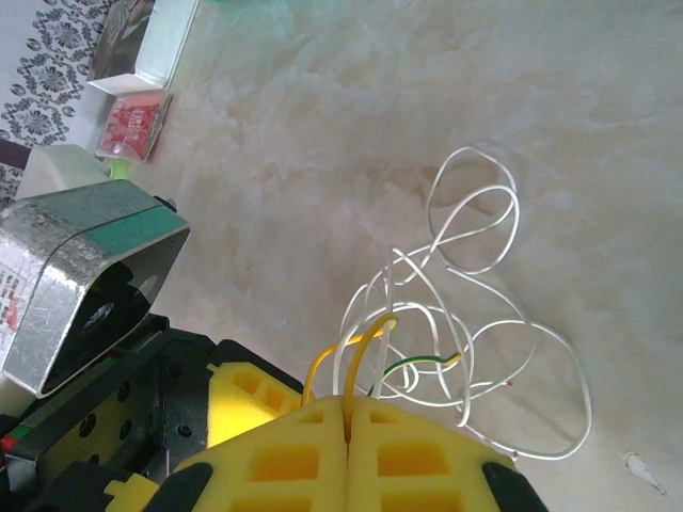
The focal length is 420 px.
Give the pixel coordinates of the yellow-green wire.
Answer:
(358, 339)

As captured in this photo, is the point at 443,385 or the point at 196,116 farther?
the point at 196,116

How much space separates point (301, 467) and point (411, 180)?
16.8 cm

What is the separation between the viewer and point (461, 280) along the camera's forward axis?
18.6 cm

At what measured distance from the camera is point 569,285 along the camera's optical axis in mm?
157

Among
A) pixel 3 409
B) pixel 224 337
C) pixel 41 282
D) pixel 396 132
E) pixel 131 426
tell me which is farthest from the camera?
pixel 224 337

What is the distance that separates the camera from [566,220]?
162 millimetres

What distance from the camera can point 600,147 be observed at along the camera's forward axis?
0.160 metres

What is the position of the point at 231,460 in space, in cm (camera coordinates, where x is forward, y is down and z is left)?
(6.5, 3.1, 1.7)

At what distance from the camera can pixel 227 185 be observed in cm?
33.0

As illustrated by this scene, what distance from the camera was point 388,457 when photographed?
0.233 ft

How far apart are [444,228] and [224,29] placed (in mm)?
328

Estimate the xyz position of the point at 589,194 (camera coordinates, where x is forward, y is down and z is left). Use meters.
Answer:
(0.159, -0.025, -0.095)

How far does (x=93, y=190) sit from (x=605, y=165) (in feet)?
0.561

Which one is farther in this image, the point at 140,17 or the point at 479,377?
the point at 140,17

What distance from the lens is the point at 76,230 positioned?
89 millimetres

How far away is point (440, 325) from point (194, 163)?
0.281 m

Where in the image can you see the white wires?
(481, 319)

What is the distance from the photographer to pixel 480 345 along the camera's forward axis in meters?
0.174
